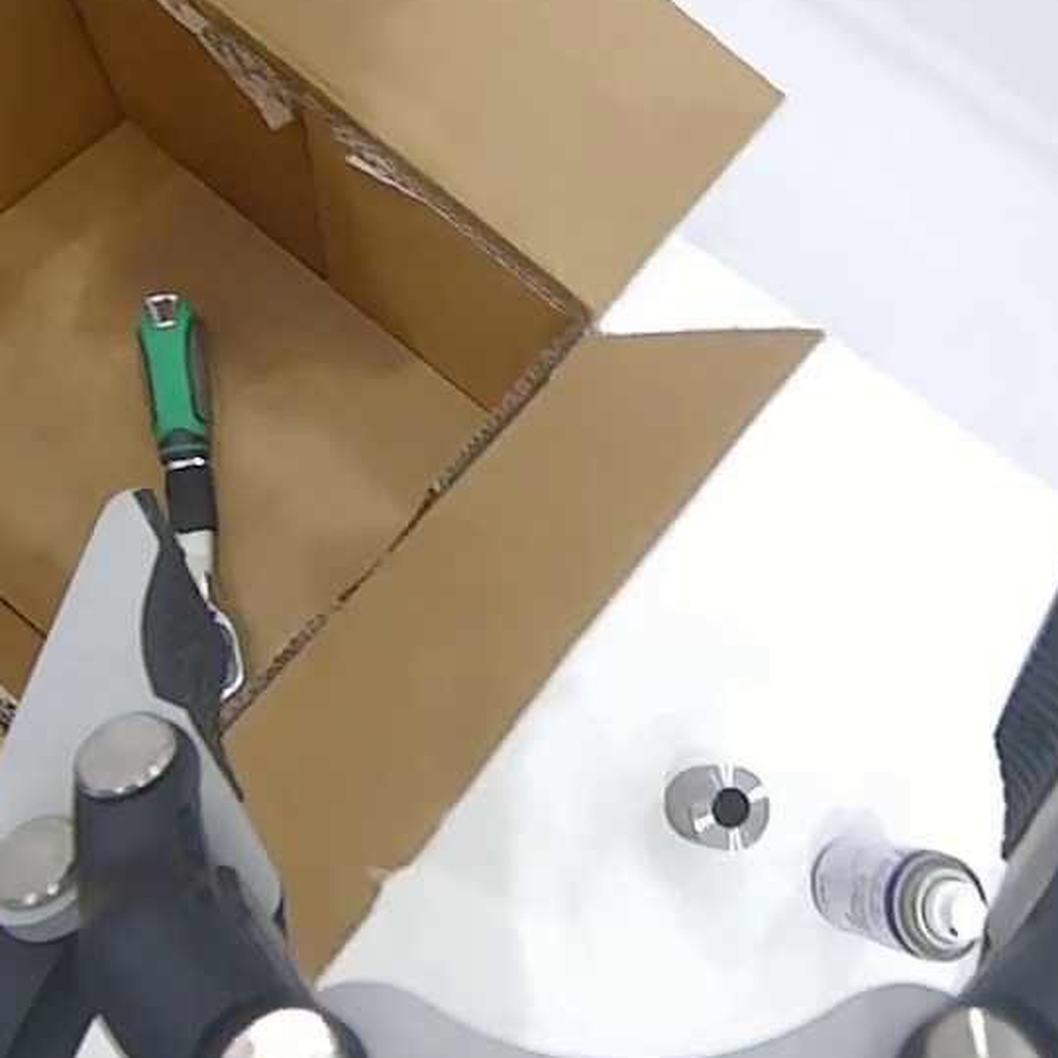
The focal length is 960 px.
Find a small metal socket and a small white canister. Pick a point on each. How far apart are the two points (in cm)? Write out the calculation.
Small metal socket: pixel (727, 807), depth: about 42.9 cm
Small white canister: pixel (894, 886), depth: about 40.8 cm
Difference in the image plane: about 7.5 cm
Depth difference = 42.9 - 40.8 = 2.1 cm
Straight-line distance = sqrt(difference in the image plane^2 + depth difference^2) = sqrt(7.5^2 + 2.1^2) = 7.8 cm
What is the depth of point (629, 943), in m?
0.446
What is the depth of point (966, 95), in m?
1.564
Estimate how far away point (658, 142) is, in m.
0.373
